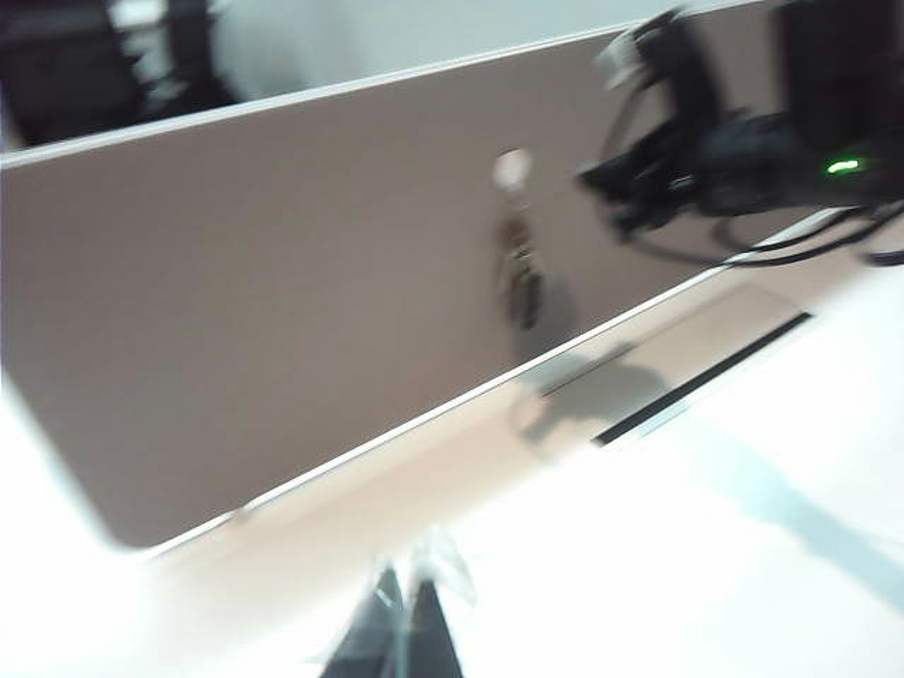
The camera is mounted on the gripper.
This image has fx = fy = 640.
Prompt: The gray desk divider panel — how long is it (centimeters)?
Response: 46.4 centimetres.

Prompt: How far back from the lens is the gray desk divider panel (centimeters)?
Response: 44.8 centimetres.

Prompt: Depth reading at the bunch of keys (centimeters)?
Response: 62.3 centimetres.

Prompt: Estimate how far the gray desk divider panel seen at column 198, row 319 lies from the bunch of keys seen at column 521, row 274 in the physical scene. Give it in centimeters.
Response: 30.2 centimetres.

